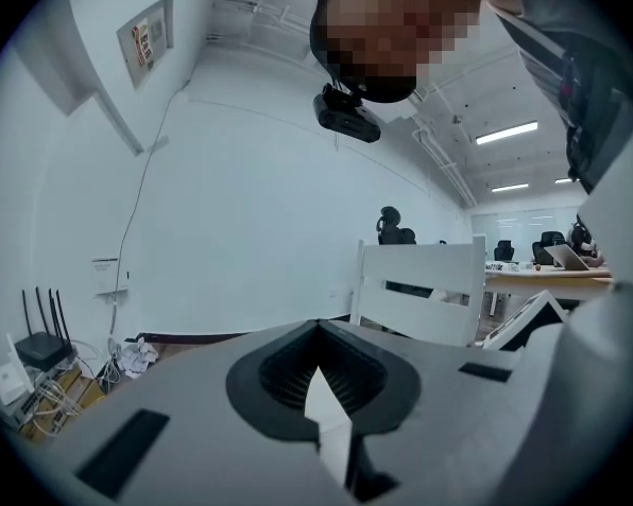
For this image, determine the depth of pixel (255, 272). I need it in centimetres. 122.5 cm
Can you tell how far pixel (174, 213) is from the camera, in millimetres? 898 mm
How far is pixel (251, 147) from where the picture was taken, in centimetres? 114.2 cm
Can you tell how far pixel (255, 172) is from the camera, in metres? 1.181 m
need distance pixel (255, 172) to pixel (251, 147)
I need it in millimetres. 231 mm
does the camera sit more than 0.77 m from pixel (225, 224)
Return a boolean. true
